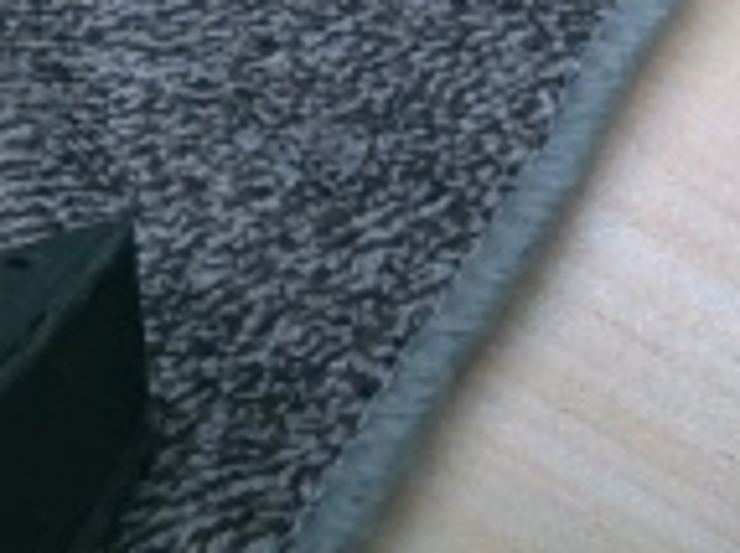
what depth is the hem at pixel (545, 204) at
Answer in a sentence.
From where the picture was taken, the hem at pixel (545, 204) is about 115 mm away.
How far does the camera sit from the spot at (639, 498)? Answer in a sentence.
The range from the camera to the spot at (639, 498) is 104 mm.
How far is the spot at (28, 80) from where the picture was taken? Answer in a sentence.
The camera depth at the spot at (28, 80) is 112 mm.
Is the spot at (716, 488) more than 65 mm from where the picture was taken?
yes
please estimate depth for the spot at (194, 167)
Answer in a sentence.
The distance between the camera and the spot at (194, 167) comes out to 103 mm.
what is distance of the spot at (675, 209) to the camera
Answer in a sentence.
Looking through the camera, the spot at (675, 209) is about 115 mm away.
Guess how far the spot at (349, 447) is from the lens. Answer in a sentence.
Seen from the camera, the spot at (349, 447) lies at a depth of 95 mm.
